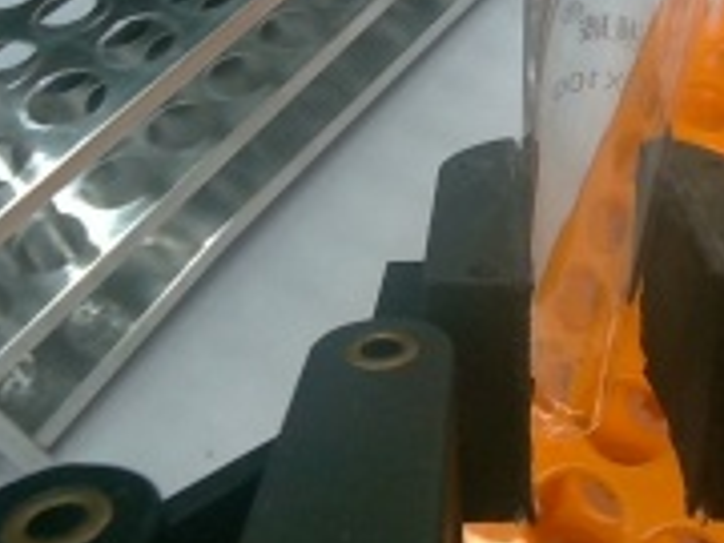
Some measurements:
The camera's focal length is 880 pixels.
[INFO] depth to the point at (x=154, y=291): 251 millimetres.
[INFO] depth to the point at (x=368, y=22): 272 millimetres.
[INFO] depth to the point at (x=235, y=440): 238 millimetres.
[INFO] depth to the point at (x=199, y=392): 249 millimetres.
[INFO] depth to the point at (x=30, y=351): 219 millimetres.
